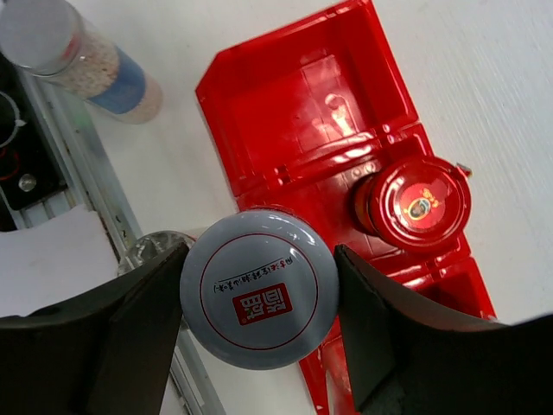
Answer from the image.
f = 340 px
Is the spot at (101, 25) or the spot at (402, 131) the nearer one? spot at (402, 131)
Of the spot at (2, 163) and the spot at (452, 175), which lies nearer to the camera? spot at (452, 175)
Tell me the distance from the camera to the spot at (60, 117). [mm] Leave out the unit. 390
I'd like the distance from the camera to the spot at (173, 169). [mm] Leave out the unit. 376
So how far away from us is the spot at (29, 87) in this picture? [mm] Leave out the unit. 390
